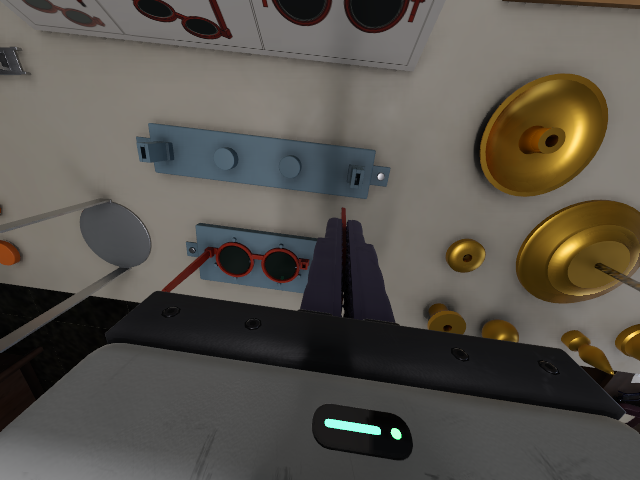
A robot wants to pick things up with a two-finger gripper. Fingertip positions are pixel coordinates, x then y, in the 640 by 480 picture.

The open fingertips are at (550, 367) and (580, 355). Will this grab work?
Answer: No

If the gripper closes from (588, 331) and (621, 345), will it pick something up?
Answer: No

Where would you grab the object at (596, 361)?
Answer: [[574, 359], [605, 346]]

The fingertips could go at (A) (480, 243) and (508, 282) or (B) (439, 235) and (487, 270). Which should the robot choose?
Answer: B

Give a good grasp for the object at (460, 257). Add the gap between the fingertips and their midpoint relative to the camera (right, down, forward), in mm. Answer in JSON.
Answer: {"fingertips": [[442, 269], [485, 237]], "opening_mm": 70, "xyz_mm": [196, 19, 343]}

